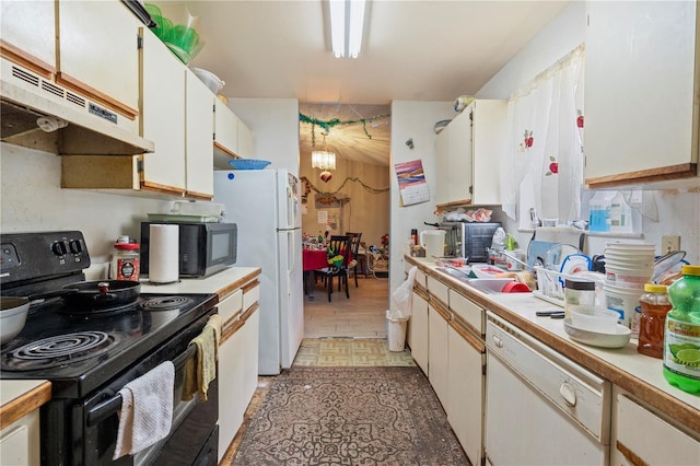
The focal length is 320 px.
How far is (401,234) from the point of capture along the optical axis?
339 cm

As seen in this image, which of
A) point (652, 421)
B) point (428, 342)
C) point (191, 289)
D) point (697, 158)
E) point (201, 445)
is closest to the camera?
point (652, 421)

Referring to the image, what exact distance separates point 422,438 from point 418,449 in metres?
0.09

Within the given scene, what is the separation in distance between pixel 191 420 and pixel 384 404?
4.40ft

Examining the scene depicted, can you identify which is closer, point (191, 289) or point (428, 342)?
point (191, 289)

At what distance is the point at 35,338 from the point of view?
84 centimetres

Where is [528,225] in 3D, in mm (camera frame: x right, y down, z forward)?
(1181, -47, 2088)

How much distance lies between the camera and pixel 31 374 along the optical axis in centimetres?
64

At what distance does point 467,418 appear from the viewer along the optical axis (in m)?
1.58

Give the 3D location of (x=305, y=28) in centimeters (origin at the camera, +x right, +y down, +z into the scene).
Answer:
(-29, -135, 210)

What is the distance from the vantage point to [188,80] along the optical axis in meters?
1.84

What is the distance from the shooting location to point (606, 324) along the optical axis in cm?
88

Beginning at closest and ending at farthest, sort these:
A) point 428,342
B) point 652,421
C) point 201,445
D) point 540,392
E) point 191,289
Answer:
point 652,421 < point 540,392 < point 201,445 < point 191,289 < point 428,342

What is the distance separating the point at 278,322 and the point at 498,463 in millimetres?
1729

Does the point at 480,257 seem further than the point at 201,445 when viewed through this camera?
Yes

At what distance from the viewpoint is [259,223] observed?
8.09 ft

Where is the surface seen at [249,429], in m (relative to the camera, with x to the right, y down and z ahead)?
(-0.60, 1.17, 1.88)

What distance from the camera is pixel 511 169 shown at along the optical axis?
223 centimetres

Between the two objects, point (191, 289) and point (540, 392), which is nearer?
point (540, 392)

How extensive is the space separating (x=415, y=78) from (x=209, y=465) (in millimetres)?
3021

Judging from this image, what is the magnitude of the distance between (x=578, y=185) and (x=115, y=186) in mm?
2170

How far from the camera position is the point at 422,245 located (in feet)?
9.23

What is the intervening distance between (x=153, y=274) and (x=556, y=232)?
228 cm
